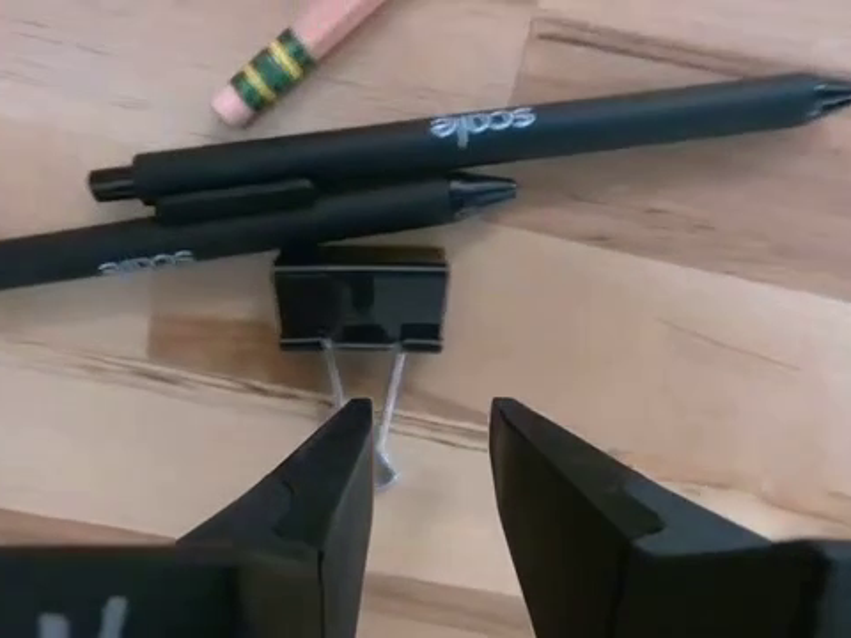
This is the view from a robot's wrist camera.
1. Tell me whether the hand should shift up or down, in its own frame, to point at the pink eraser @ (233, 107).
Move the gripper up.
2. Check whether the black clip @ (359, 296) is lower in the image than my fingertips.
No.
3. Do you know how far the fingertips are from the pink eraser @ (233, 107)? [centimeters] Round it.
7 centimeters.
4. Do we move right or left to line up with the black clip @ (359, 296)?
Left.
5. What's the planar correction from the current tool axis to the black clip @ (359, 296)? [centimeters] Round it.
It's 2 centimeters left and 2 centimeters up.
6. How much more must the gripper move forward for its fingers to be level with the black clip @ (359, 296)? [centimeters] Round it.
1 centimeter.
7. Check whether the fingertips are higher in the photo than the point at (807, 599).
Yes.
